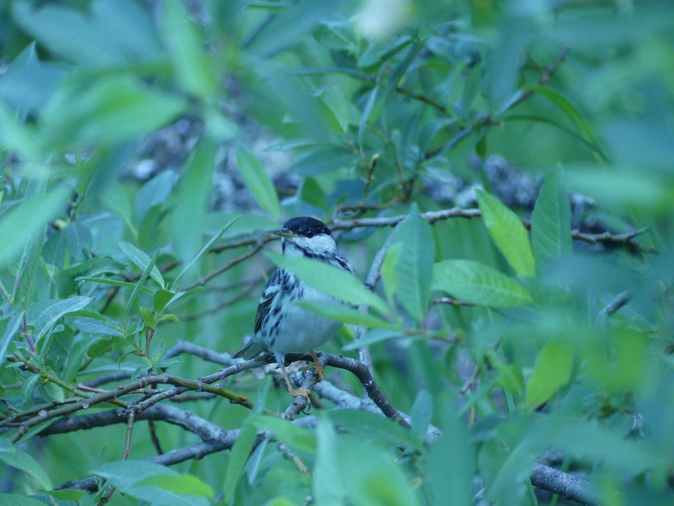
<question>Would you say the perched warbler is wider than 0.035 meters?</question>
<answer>Yep</answer>
